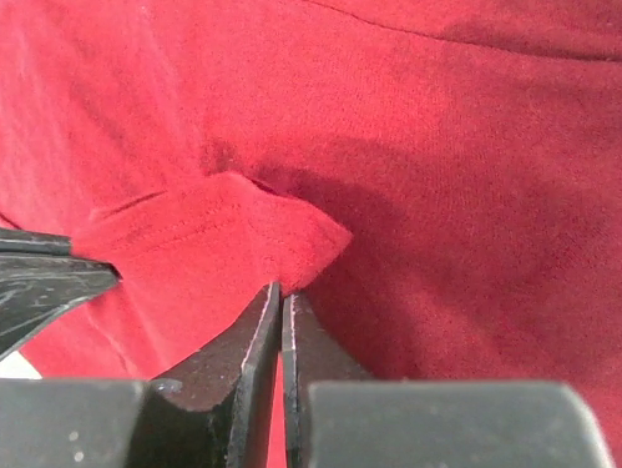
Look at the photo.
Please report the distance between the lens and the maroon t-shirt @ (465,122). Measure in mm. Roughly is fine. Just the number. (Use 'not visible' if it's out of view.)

148

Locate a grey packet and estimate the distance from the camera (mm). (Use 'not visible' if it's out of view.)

not visible

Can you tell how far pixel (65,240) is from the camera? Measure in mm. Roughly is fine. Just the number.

195

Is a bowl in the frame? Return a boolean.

false

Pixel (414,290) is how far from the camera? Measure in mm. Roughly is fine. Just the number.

173

